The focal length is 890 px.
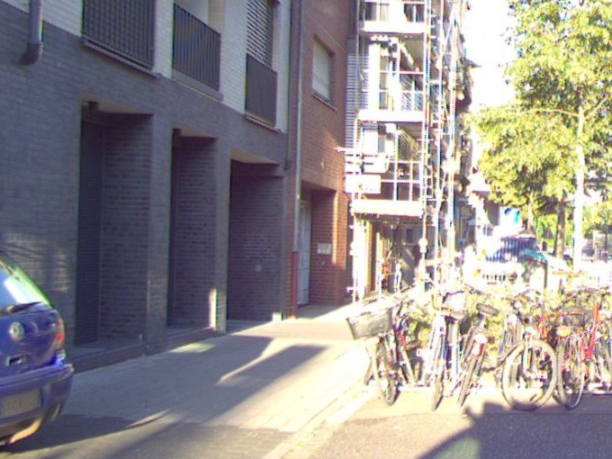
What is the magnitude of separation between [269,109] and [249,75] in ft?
3.80

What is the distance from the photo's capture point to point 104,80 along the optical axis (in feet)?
34.5

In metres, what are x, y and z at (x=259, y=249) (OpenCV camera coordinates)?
(-0.79, 0.37, 17.32)

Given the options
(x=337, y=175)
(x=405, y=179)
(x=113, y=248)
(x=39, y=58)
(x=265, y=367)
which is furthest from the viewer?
(x=405, y=179)

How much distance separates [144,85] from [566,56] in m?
5.98

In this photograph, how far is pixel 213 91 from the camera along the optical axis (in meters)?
13.6

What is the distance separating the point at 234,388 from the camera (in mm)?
9246

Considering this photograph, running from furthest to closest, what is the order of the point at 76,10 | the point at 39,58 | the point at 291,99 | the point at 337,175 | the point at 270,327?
the point at 337,175, the point at 291,99, the point at 270,327, the point at 76,10, the point at 39,58

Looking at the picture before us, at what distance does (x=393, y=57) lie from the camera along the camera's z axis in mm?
22552

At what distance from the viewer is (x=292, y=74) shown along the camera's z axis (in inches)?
674

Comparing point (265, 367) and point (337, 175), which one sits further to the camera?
point (337, 175)

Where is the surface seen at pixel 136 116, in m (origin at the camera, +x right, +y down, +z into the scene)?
(-1.99, -1.33, 11.77)

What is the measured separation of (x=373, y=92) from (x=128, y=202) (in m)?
11.1

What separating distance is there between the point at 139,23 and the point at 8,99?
2.96 metres

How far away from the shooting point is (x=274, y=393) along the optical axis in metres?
8.91

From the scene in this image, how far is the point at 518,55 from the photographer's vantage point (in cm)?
1310

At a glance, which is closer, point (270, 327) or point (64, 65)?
point (64, 65)

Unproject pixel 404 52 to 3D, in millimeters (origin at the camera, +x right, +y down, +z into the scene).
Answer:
(2505, -4330, 22787)

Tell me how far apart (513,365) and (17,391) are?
15.8ft

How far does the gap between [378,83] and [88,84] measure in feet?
54.7

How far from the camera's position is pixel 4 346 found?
19.0 feet

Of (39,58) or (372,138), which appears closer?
(39,58)

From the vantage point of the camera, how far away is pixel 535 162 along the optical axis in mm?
12352
